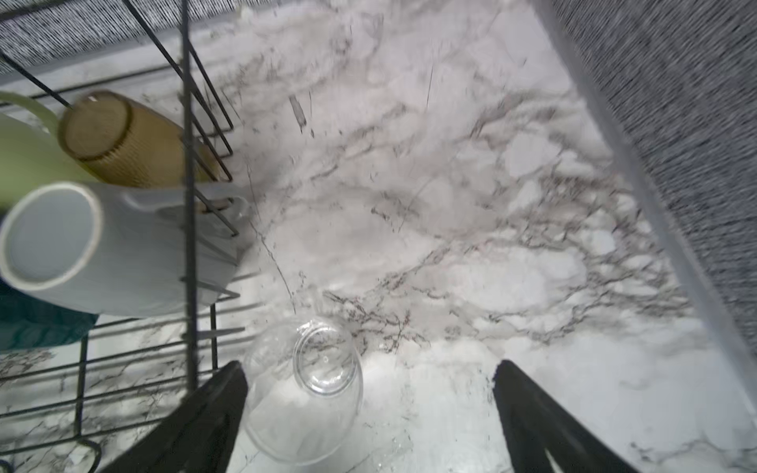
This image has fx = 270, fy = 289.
Measuring x from the photo's centre, increasing to the left, is the dish rack at <82, 437>'s horizontal error positive or negative?
positive
In the camera image, with column numbers increasing rightward, does the grey-white mug at <93, 239> have a larger or smaller column number than the gripper?
smaller
To move the dish rack at <82, 437> to the centre of the picture, should it be slid left or right?
right
